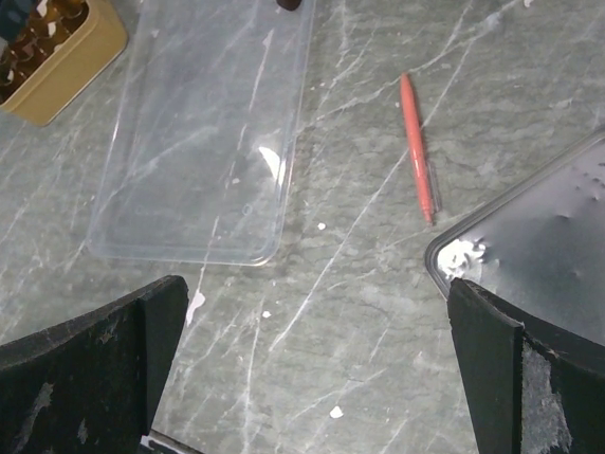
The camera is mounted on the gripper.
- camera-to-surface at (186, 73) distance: 54.9 centimetres
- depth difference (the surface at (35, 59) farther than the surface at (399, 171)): 21.1 centimetres
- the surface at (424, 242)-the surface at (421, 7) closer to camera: the surface at (424, 242)
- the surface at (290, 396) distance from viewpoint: 39.3 centimetres
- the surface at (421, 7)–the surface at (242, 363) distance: 37.3 centimetres
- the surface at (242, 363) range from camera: 42.1 centimetres
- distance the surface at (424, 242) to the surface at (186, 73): 35.2 centimetres
